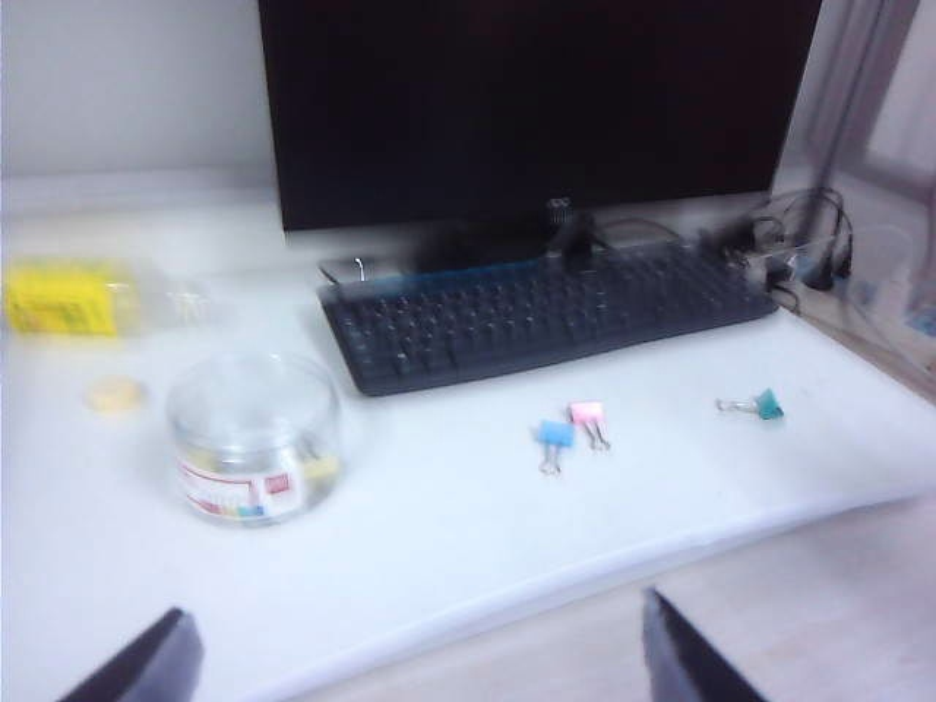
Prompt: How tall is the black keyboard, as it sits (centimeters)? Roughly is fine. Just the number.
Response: 3

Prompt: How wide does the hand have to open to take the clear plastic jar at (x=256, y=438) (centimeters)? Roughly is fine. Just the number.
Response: 9

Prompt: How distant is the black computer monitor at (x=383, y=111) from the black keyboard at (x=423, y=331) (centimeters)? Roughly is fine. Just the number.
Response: 19

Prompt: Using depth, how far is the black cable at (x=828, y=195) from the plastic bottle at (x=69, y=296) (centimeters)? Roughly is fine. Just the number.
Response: 88

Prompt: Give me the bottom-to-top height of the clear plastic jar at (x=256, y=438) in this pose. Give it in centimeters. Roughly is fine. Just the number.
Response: 6

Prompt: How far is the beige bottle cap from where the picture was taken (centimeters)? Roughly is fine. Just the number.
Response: 48

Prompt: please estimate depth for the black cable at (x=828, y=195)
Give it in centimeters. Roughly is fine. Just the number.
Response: 88

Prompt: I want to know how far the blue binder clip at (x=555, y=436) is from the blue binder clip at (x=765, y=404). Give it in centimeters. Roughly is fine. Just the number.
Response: 19

